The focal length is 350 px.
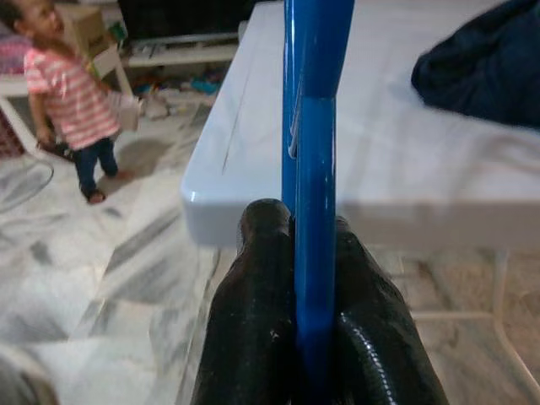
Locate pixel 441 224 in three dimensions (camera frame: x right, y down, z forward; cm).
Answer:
(10.5, 1.4, 20.9)

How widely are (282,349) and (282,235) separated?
25mm

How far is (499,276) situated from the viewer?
0.748 meters

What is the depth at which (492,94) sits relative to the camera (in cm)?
26.4

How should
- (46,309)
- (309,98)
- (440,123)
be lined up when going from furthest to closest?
(46,309)
(440,123)
(309,98)

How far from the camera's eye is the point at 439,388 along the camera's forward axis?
0.051m

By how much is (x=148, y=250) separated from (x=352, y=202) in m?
1.095

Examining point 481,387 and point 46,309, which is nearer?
point 481,387

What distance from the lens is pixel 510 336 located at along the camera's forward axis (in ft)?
2.872

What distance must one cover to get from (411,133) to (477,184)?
0.068 metres

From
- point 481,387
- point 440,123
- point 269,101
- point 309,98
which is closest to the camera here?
point 309,98

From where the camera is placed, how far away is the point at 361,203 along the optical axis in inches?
8.07

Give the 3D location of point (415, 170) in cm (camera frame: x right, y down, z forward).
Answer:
(9.5, -2.1, 22.4)

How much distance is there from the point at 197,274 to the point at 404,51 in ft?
2.875

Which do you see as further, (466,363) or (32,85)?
(32,85)

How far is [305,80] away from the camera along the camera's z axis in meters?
0.061

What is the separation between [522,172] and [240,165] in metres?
0.185

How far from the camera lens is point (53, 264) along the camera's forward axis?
1.162 meters

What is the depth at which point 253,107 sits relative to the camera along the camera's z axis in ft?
1.030

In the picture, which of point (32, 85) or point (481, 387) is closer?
point (481, 387)

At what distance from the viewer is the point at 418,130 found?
0.265 m

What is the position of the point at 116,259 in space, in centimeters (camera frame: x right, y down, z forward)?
(-52.7, 19.6, 115.5)

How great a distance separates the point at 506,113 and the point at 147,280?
104.7 cm
